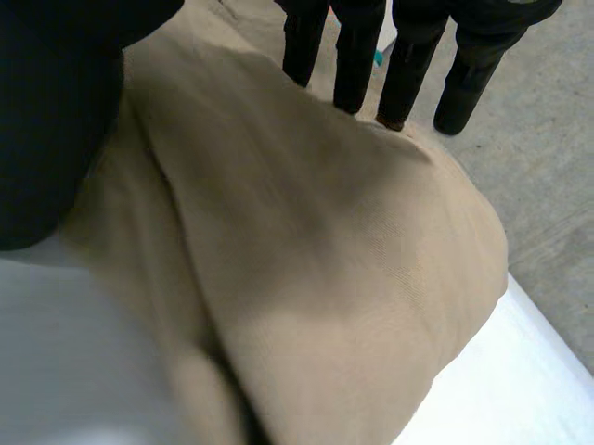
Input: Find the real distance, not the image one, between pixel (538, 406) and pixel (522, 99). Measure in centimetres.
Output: Roughly 59.2 centimetres
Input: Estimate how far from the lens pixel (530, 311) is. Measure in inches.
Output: Roughly 19.4 inches
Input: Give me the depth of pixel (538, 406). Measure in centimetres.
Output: Roughly 25.5 centimetres
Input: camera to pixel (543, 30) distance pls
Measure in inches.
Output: Roughly 26.1 inches
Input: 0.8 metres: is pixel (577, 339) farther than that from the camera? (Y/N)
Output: N
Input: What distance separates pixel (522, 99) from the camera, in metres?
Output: Roughly 0.663 metres
